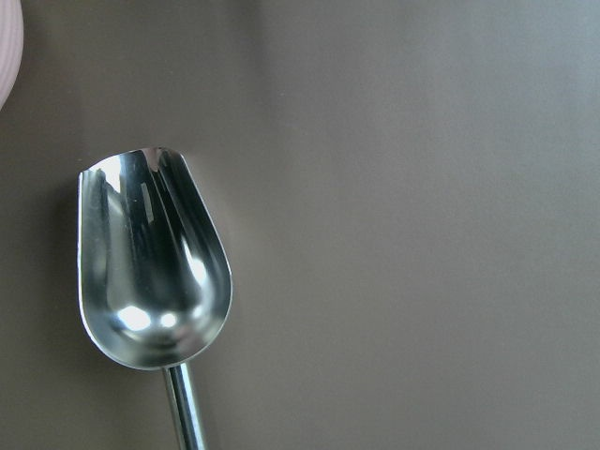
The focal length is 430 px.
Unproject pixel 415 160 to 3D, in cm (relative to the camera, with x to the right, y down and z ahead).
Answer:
(8.7, -4.8, 32.8)

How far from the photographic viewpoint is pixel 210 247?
298mm

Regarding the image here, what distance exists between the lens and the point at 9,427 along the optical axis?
313 millimetres

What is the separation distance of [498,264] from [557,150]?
10.1 cm

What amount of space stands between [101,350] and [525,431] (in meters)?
0.332

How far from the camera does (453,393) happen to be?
1.131ft

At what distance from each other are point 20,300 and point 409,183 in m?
0.295

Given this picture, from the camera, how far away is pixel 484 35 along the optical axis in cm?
32.7

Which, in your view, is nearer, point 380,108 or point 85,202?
point 85,202

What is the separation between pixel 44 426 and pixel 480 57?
0.424m

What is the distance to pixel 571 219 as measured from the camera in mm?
344

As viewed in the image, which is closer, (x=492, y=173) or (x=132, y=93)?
(x=132, y=93)

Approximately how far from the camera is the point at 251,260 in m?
0.322

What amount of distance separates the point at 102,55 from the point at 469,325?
33.7cm

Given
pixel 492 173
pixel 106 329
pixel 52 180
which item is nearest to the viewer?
pixel 106 329

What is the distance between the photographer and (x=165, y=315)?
29.5cm

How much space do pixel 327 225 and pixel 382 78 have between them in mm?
116

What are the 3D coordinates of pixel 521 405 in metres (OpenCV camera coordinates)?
(0.179, 0.148, 0.351)

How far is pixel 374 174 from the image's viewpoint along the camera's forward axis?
326 mm

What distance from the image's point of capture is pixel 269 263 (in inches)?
12.73

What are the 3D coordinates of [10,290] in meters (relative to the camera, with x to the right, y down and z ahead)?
(-0.206, 0.047, 0.306)

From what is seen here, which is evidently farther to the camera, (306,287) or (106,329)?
(306,287)

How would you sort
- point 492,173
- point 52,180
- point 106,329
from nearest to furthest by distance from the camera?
1. point 106,329
2. point 52,180
3. point 492,173
